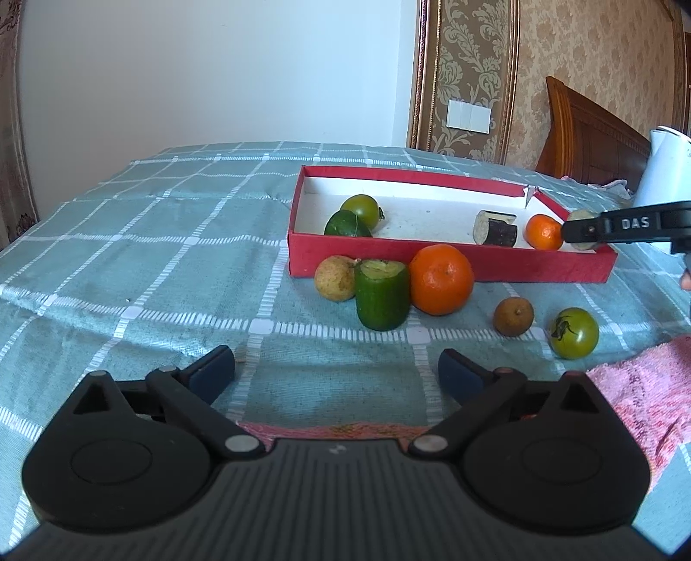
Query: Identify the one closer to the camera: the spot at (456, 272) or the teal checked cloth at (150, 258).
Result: the spot at (456, 272)
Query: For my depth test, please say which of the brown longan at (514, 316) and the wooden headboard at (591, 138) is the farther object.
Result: the wooden headboard
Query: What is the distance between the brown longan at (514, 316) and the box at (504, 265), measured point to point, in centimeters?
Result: 6.3 cm
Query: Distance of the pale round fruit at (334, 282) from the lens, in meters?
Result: 0.193 m
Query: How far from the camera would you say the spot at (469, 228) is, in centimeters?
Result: 31.6 cm
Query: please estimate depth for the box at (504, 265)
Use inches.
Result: 8.7 in
